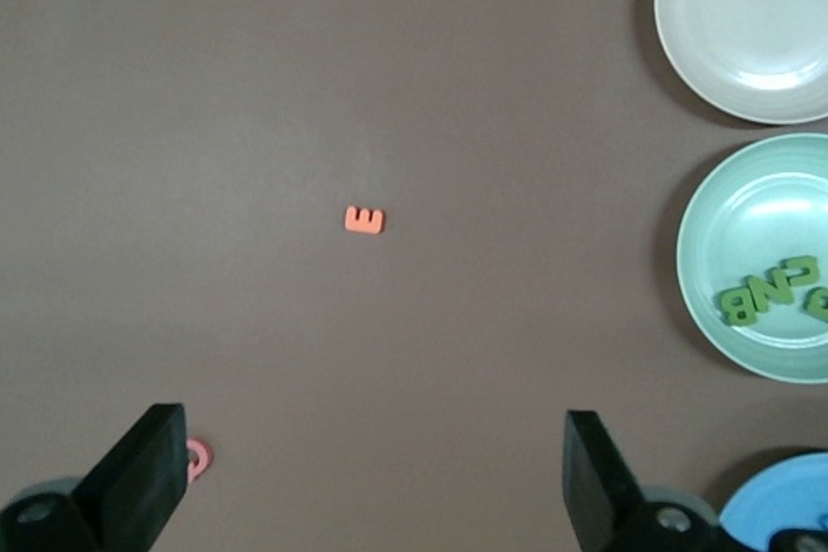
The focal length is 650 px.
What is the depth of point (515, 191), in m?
0.555
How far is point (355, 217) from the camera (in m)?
0.565
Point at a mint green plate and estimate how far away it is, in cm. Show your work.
Location: (822, 198)
Edge pixels: (808, 135), (808, 382)
Span in pixels = 382 - 135 = 247 px
Real span ≈ 19.7 cm
Depth = focal length · real span / span in pixels = 650 · 19.7 / 247 = 51.8 cm
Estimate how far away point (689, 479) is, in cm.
53.5
